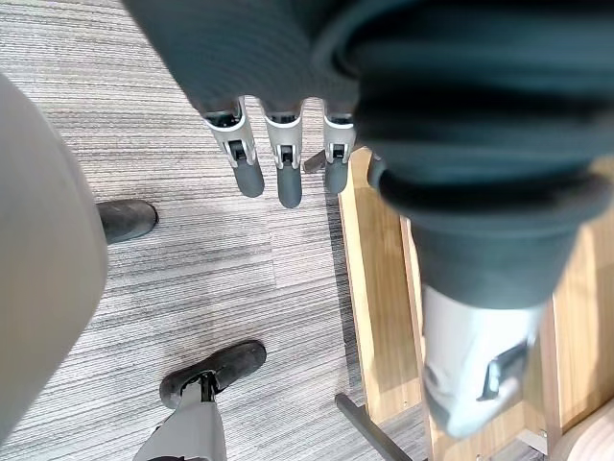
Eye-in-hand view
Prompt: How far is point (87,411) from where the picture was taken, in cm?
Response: Around 45.4 centimetres.

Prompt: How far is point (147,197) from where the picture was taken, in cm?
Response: Around 47.9 centimetres.

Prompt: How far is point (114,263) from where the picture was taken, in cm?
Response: Around 46.1 centimetres.

